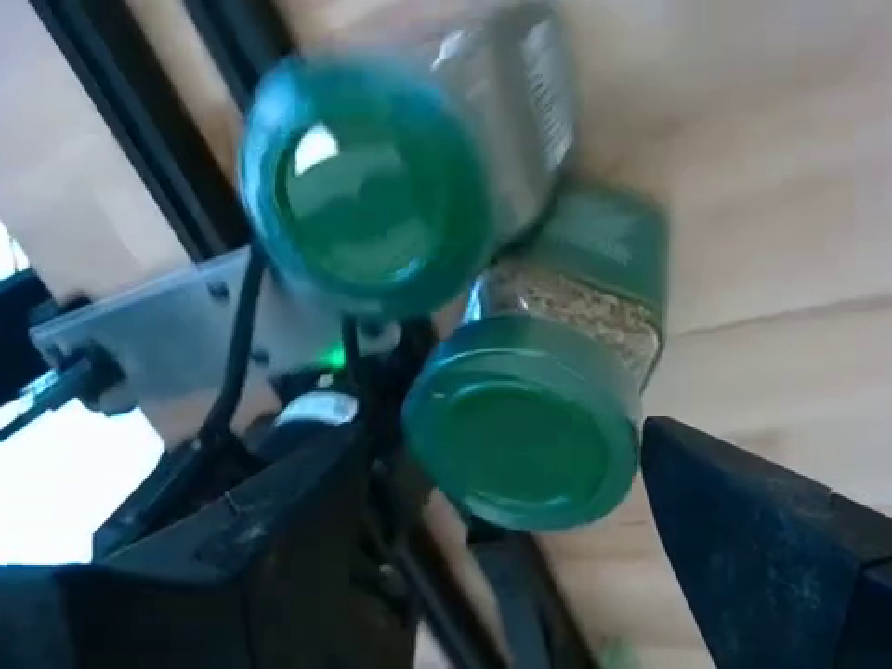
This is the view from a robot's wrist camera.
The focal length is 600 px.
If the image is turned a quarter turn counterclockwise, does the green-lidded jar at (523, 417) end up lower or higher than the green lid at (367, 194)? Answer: Higher
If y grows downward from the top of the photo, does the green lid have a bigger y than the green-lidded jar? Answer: No
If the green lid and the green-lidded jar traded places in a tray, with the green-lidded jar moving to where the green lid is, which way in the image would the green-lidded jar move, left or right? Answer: Left
